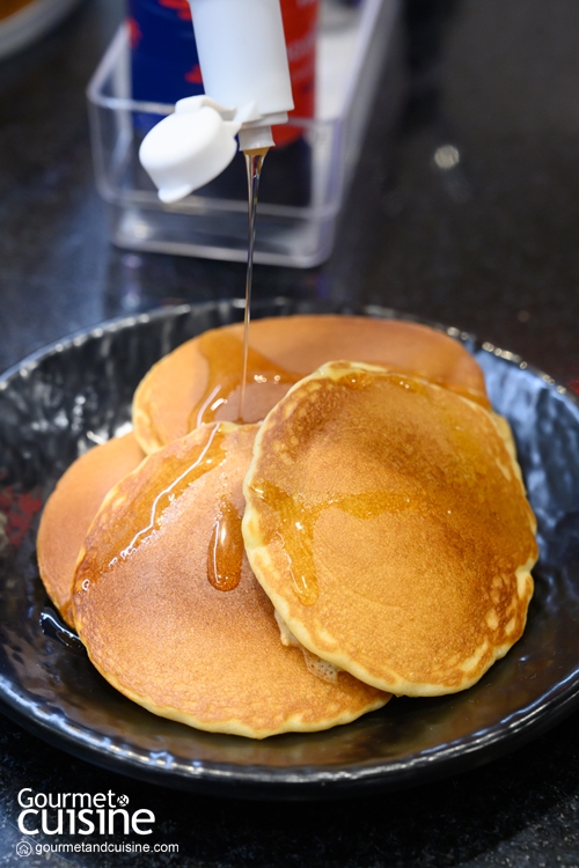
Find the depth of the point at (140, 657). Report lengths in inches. about 16.5 inches
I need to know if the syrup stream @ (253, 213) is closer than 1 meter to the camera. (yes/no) yes
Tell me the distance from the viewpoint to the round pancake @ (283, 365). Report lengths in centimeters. about 50.4 centimeters
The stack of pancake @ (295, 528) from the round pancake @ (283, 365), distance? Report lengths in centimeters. about 9.7 centimeters
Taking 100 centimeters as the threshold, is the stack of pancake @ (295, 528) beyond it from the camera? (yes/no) no
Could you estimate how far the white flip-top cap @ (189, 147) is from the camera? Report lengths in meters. about 0.398 meters
